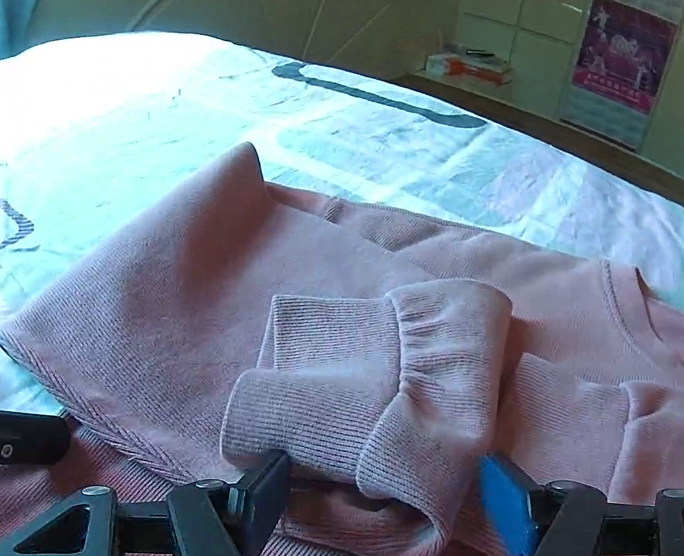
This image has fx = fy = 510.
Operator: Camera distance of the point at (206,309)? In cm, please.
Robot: Approximately 22.6 cm
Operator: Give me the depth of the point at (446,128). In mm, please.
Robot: Approximately 457 mm
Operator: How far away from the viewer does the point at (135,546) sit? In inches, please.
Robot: Approximately 3.2 in
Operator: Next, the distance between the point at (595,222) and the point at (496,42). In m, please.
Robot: Approximately 2.196 m
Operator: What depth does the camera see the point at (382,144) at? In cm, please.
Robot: Approximately 40.8 cm
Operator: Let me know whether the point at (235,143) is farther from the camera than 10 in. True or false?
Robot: True
